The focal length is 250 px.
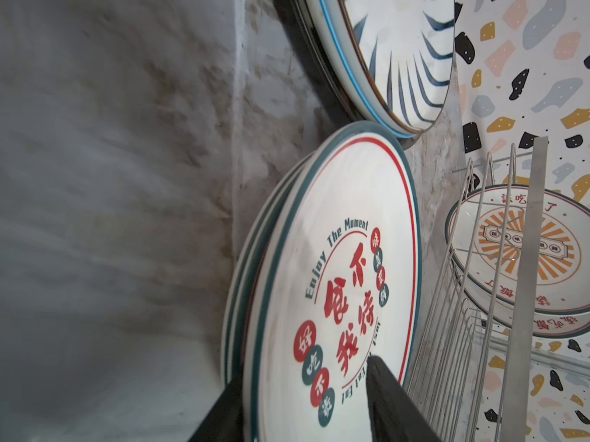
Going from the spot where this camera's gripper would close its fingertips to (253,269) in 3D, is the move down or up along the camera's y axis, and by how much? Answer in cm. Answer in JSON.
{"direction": "up", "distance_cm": 3.8}

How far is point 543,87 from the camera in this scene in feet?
1.231

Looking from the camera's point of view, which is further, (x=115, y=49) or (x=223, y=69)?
(x=223, y=69)

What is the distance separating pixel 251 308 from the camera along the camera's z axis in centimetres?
8.9

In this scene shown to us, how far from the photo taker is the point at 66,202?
8.5 cm

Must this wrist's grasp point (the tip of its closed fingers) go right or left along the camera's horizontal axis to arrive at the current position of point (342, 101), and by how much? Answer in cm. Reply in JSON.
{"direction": "right", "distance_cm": 2.2}

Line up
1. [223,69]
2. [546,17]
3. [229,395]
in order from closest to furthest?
[229,395]
[223,69]
[546,17]

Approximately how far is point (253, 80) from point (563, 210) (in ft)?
1.376

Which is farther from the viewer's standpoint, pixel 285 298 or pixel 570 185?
pixel 570 185

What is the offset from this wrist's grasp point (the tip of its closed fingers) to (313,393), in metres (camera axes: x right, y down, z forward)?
(0.004, 0.032, 0.037)

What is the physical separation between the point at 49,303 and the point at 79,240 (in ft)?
0.065

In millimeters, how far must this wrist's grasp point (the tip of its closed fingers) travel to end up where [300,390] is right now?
36

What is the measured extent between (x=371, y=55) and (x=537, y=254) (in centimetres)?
23.9

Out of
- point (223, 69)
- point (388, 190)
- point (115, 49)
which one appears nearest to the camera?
point (115, 49)

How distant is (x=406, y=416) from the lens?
0.061 meters

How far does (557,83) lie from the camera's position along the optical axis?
0.364 metres

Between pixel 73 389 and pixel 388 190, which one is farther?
pixel 388 190

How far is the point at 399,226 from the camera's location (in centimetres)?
20.0

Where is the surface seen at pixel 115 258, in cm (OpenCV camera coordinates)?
(-6.4, 1.3, 9.4)

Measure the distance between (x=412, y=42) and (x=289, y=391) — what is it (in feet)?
0.798

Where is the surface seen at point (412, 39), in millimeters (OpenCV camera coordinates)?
(95, -135, 198)

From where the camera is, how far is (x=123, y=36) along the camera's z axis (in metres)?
0.095

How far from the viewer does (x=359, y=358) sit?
0.559ft

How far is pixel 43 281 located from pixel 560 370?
108.7 cm

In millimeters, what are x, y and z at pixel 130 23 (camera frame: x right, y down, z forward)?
(-58, -66, 96)

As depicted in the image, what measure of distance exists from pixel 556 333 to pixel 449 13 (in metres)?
0.360

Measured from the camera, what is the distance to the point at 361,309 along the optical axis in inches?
6.74
